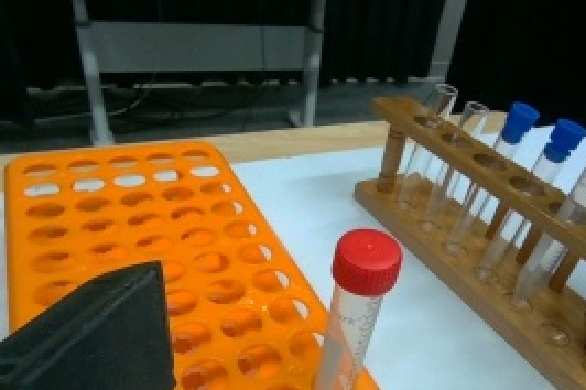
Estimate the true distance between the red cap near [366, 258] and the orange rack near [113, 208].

Close to 18.1 centimeters.

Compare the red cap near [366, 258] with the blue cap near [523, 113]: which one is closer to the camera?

The red cap is nearer.

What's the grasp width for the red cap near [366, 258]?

Close to 1.9 centimeters.

